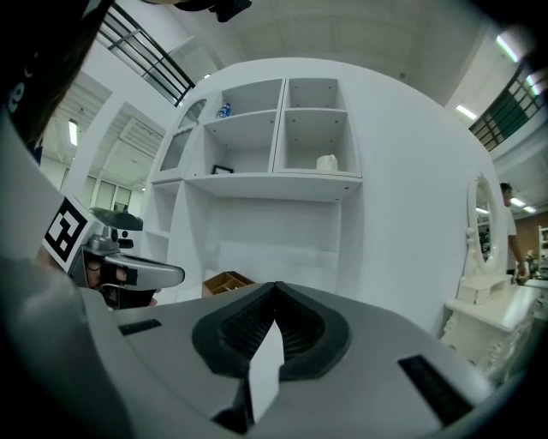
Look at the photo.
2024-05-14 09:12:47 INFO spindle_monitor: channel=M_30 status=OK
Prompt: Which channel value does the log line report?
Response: The log line reports the channel as M_30.

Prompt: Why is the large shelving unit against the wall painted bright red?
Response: It isn't red; it's white.

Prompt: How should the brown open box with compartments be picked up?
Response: Keep it level and grip its sides firmly.

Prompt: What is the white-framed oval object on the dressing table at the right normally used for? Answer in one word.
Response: Reflection

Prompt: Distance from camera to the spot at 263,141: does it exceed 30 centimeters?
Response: yes

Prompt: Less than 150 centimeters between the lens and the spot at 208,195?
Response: yes

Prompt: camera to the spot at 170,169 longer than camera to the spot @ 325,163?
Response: yes

